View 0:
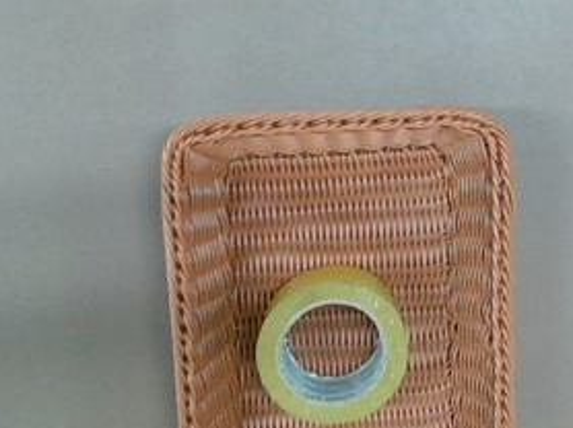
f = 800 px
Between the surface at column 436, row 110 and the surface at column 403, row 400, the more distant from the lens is the surface at column 403, row 400.
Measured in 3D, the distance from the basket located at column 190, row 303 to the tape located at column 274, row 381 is 0.085 m.
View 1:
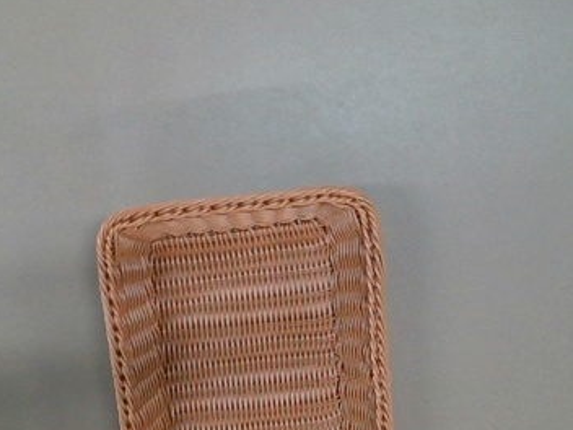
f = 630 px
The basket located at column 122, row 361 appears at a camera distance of 0.538 m.
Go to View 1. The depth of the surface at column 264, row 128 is 0.581 m.
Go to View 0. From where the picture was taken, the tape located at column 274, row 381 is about 0.596 m away.
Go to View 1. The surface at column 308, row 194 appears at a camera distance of 0.535 m.
